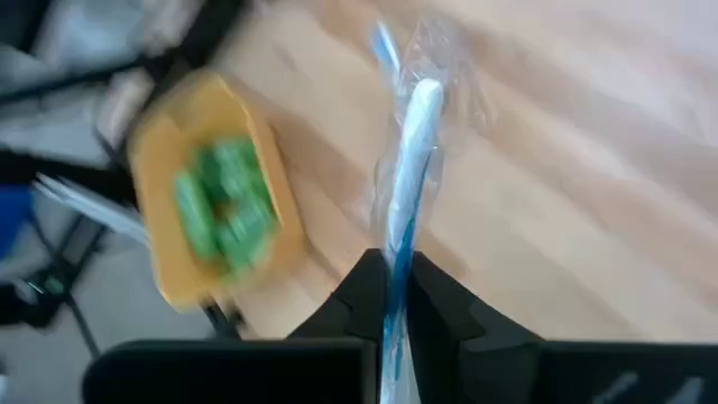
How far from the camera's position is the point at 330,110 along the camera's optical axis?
0.38m

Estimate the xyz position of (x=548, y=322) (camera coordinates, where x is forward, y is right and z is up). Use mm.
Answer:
(276, 143, -90)

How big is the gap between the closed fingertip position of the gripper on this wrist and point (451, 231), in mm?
217

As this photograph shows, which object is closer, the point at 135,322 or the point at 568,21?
the point at 568,21

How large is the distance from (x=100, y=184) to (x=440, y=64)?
43.9cm

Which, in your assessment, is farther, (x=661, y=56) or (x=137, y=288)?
(x=137, y=288)

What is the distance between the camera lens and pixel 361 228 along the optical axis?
35.3cm

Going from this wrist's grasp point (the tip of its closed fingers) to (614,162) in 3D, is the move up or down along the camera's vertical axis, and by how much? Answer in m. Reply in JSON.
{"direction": "up", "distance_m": 0.050}

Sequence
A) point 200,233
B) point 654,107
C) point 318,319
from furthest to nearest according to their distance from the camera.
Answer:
point 200,233
point 654,107
point 318,319

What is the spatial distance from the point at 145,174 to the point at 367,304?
1.302ft

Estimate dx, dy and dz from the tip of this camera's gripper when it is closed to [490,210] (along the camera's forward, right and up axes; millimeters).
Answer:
(193, 98, 13)

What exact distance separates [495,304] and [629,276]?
9.5 cm

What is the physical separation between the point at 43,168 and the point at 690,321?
2.025 ft

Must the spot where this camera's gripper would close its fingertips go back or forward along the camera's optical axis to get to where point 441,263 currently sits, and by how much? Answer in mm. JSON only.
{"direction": "forward", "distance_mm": 207}

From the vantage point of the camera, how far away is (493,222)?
0.30 metres

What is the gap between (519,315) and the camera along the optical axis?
0.935 ft

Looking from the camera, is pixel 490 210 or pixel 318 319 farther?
pixel 490 210

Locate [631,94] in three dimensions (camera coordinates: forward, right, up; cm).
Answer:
(26.8, 20.1, 8.1)

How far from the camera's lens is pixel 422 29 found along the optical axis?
0.35 m

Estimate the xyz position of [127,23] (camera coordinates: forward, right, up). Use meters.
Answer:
(0.584, -0.376, 0.293)

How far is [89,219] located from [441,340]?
618mm

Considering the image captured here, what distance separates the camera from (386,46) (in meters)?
0.36

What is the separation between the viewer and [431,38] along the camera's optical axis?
342 mm

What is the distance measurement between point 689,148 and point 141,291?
6.463 feet

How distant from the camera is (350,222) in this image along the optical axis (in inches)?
14.13

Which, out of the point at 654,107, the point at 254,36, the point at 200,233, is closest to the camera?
the point at 654,107

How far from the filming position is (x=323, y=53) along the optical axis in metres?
0.40
